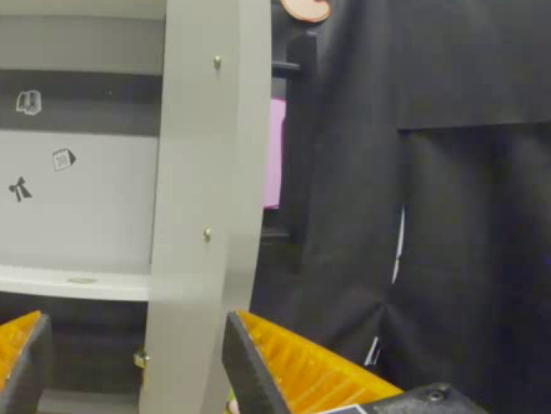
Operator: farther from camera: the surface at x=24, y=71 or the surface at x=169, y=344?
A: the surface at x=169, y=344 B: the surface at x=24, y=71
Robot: B
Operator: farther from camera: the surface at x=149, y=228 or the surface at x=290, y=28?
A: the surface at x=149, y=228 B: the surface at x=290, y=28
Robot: B
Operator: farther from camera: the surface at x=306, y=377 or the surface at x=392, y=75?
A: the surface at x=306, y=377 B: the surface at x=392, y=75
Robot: B
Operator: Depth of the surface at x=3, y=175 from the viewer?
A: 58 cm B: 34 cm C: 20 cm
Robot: A
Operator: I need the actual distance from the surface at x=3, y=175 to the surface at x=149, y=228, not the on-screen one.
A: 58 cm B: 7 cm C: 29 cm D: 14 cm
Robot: C
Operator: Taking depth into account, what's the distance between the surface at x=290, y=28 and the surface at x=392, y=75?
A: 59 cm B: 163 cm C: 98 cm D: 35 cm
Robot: D
